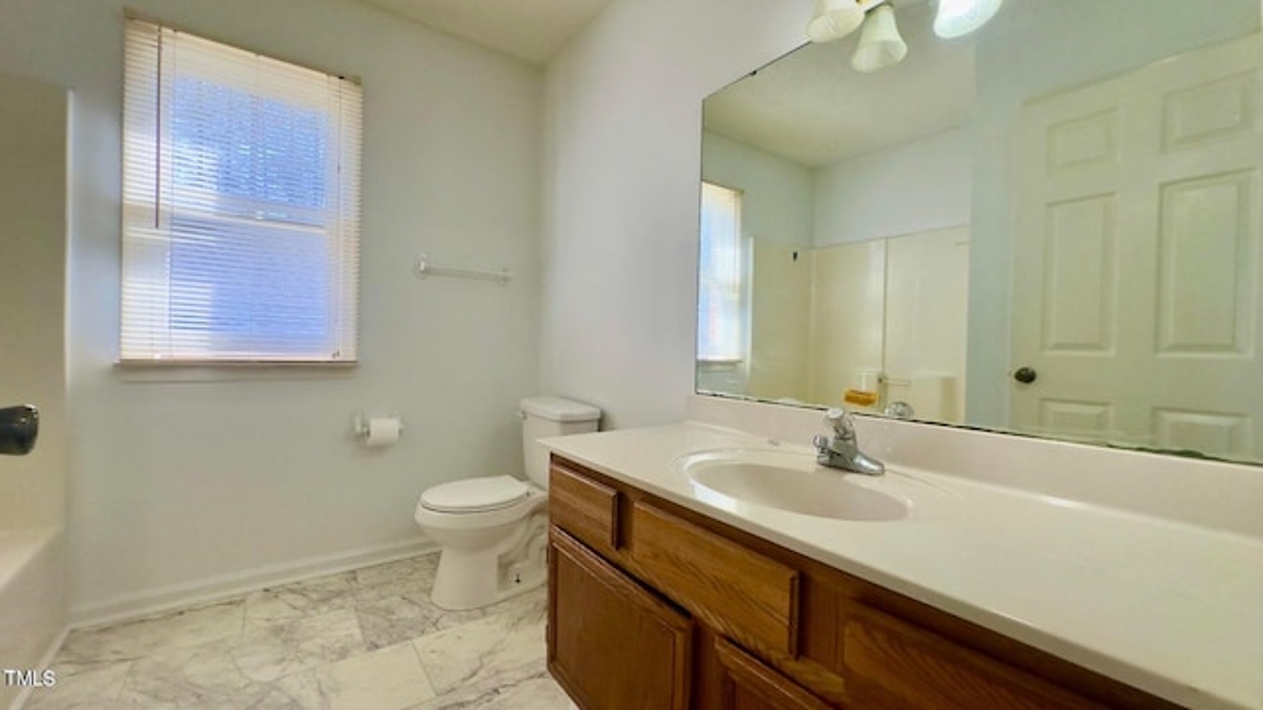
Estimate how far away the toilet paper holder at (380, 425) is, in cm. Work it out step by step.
Edges: (351, 425), (402, 432)
Physical size ≈ 22.6 cm
Apparent size = √((402 − 351)² + (432 − 425)²) = 51 px
Focal length ≈ 480 px
Depth = focal length × physical size ÷ apparent size = 480 × 22.6 ÷ 51 = 212.7 cm
